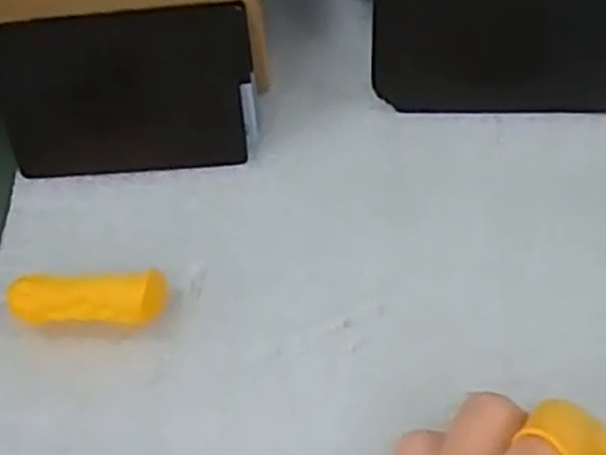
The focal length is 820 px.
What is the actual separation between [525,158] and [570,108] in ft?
0.09

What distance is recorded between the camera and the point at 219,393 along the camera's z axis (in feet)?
0.86

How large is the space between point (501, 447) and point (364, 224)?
0.326 ft

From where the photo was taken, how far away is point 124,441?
0.26m

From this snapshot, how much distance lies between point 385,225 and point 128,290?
92 millimetres

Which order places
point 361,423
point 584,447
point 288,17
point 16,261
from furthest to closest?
point 288,17
point 16,261
point 361,423
point 584,447

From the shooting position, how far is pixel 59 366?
26.1cm

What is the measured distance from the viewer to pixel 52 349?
26.2 centimetres

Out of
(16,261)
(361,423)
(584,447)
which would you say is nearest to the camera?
(584,447)

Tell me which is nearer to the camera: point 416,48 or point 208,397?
point 208,397

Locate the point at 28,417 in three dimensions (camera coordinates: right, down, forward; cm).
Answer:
(-8.7, 6.0, 25.4)

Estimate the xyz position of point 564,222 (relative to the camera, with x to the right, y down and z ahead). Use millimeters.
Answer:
(90, -1, 288)

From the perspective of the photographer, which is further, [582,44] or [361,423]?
[582,44]

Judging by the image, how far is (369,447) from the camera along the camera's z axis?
254mm

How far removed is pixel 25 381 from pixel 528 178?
0.19 meters

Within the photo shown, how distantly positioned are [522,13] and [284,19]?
9.3cm

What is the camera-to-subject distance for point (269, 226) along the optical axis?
0.29 meters

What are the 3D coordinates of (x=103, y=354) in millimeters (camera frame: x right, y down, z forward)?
(-66, 42, 264)

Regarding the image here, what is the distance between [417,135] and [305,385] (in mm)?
104

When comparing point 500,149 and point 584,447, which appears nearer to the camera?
point 584,447

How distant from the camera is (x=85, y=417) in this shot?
0.839 ft

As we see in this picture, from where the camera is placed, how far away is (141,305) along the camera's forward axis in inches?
10.21

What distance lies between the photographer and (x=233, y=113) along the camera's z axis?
0.29m
